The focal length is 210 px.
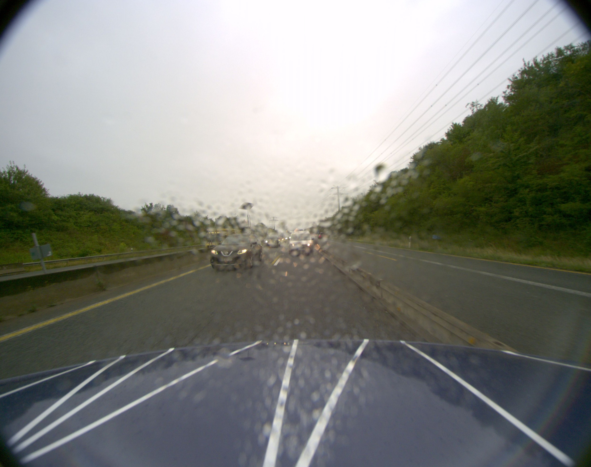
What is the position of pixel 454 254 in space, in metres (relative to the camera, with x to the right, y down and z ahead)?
(9.57, 1.14, 12.59)

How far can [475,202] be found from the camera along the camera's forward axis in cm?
1522

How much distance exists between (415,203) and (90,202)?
5106 cm

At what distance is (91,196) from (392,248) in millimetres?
50586

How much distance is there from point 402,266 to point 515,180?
9910 millimetres

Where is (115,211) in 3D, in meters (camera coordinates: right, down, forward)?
(-35.51, -4.67, 40.69)

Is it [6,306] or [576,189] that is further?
[576,189]

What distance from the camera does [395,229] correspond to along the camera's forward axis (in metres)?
26.6

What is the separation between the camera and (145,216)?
47.6 m

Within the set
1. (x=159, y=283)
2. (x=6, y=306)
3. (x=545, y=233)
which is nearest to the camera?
(x=6, y=306)

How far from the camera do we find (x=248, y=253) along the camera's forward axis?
963 centimetres

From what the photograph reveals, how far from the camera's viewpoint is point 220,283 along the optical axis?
747 centimetres

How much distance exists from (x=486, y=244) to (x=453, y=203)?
4.57m

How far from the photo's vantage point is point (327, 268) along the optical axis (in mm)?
9807

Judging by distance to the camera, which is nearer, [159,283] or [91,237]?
[159,283]

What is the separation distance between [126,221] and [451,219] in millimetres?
52225

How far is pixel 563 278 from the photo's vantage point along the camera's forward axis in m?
6.42

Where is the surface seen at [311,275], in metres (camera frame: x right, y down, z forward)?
(0.61, 1.60, 8.48)

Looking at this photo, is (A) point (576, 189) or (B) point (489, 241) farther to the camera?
(B) point (489, 241)

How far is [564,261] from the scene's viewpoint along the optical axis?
8.72 m

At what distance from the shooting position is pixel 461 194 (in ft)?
55.9

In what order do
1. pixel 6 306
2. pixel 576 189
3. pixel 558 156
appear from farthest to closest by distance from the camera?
pixel 558 156 > pixel 576 189 > pixel 6 306

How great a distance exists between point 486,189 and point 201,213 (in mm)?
71028
